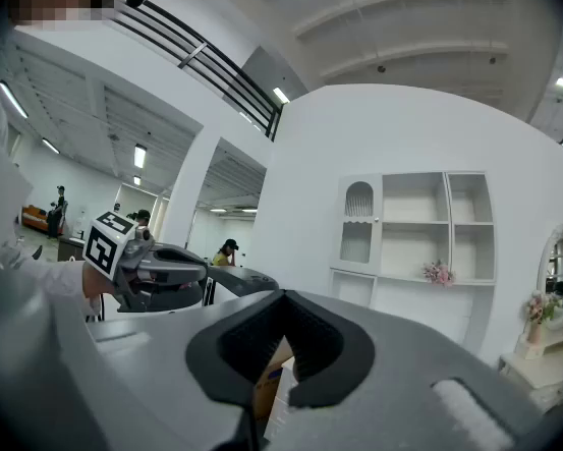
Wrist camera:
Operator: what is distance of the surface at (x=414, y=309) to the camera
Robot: 0.73 m
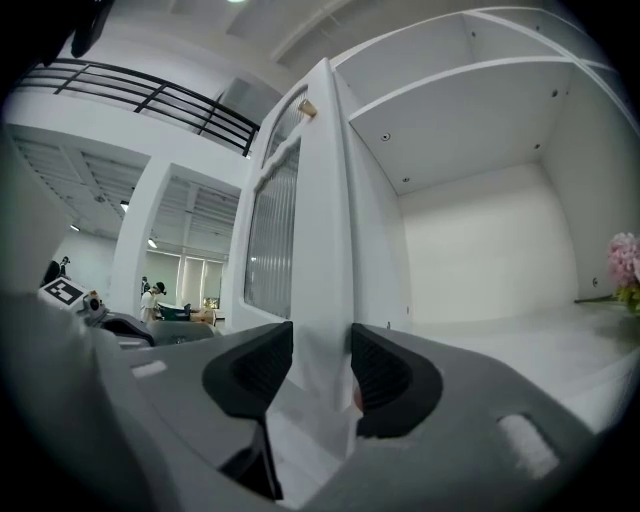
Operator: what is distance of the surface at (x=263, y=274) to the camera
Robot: 0.19 m
